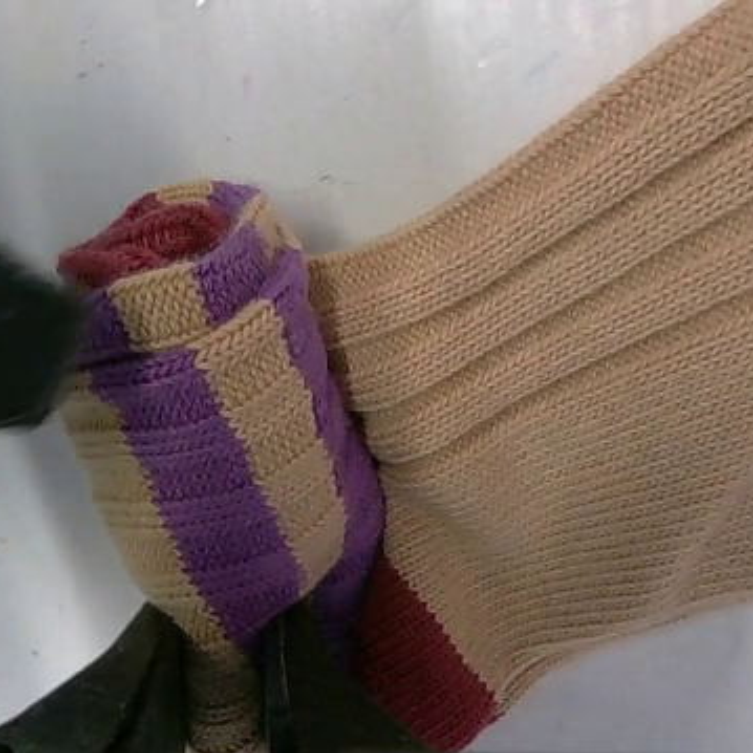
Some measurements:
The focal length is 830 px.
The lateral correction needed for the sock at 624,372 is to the right.
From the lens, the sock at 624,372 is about 10.9 centimetres away.
